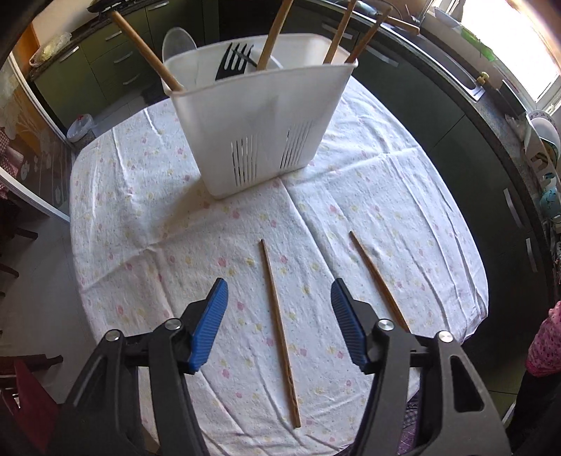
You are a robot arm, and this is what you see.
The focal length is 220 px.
checking depth order, the flowered tablecloth at pixel (147, 218) or pixel (190, 136) nearer the camera? pixel (190, 136)
Camera distance of the black fork at pixel (233, 63)? (in mm) A rough figure will do. Just the number. 135
The white slotted utensil basket at pixel (261, 126) — depth? (in mm) A rough figure will do. Just the number. 157
Depth difference? pixel (301, 311) vs. pixel (202, 100). (in mm) A rough figure will do. Just the number. 111
what depth is pixel (269, 241) at
(in mm) A rough figure will do. Just the number. 236
What distance separates the flowered tablecloth at pixel (147, 218) from the white slotted utensil basket at pixel (261, 126)? (in mm) A rough figure will do. Just the number. 175
